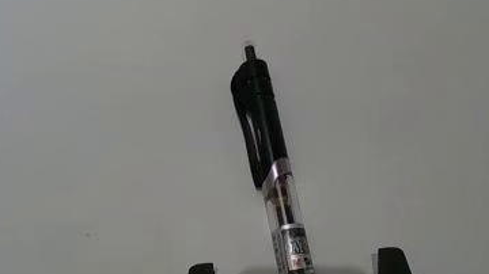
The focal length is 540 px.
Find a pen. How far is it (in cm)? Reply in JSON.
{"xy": [250, 83], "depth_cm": 19.7}
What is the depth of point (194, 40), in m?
0.215
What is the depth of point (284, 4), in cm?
22.0
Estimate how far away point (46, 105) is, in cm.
20.4
